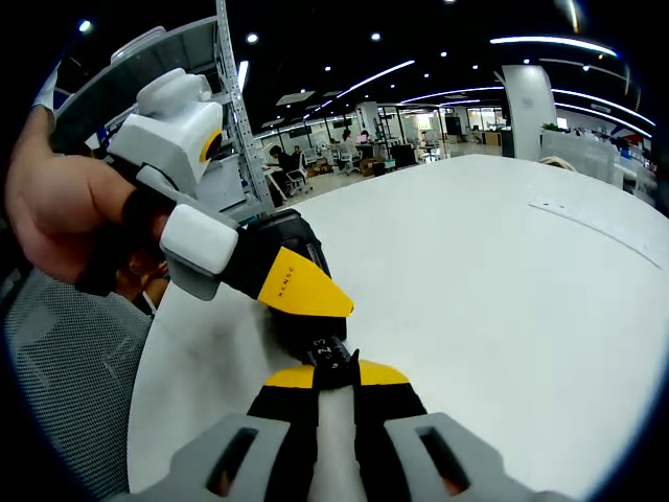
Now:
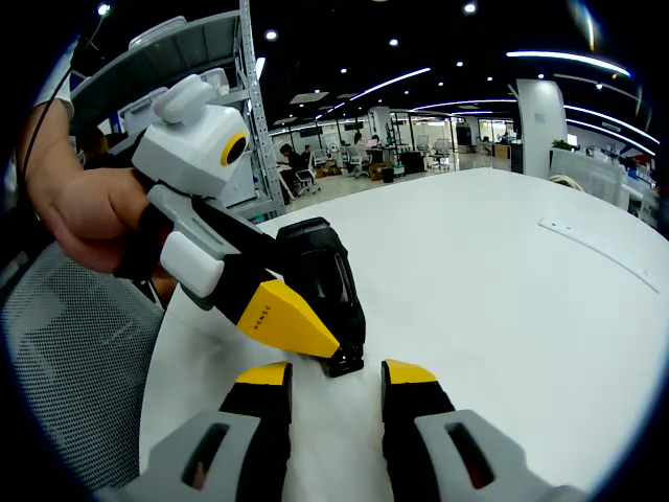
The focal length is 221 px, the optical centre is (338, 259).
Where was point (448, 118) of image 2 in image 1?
[437, 109]
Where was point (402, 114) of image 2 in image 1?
[390, 108]
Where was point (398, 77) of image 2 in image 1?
[383, 72]
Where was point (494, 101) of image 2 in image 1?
[482, 90]
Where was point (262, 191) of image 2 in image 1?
[252, 194]
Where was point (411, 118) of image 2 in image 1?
[399, 112]
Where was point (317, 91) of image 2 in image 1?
[303, 91]
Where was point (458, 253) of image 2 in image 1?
[451, 240]
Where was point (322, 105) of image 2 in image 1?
[309, 104]
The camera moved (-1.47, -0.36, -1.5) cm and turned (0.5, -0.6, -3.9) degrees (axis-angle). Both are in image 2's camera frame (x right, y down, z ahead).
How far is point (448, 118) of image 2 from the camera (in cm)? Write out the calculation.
In image 1: (437, 109)
Lens distortion: too large to triangulate
Depth by eye ≈ 487.7 cm
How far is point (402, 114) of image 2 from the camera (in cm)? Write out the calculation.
In image 1: (390, 108)
Lens distortion: too large to triangulate
Depth by eye ≈ 513.0 cm
